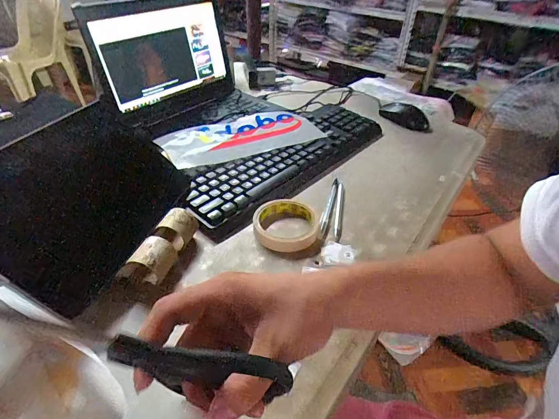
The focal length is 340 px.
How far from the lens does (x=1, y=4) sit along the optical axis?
188.7cm

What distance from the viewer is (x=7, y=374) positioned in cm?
30.7

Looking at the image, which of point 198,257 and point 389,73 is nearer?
point 198,257

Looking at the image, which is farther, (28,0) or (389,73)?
(389,73)

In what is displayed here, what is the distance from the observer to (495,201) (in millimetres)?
1046

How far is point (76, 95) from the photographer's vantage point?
210.0 cm

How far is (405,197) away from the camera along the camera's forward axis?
22.08 inches

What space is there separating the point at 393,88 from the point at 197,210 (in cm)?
95.8

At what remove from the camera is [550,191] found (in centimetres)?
29.5

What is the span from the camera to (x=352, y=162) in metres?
0.629

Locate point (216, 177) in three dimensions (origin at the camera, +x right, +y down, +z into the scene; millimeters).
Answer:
(-98, -49, 538)

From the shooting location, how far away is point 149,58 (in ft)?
2.044

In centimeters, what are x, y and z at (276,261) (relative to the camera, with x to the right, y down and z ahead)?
(-0.4, 6.8, 44.5)

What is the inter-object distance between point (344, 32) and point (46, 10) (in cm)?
190.2

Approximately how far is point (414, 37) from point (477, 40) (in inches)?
16.19

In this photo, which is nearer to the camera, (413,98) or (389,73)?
(413,98)

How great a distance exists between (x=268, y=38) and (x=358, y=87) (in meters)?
1.691

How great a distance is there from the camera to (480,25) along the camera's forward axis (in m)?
2.056

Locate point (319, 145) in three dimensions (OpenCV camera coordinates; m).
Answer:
(0.075, -0.119, 0.637)

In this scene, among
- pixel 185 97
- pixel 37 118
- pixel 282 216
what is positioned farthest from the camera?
pixel 37 118

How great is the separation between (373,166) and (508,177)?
24.77 inches

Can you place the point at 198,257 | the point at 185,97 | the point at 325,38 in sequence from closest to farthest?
the point at 198,257, the point at 185,97, the point at 325,38

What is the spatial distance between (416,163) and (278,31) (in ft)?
7.075
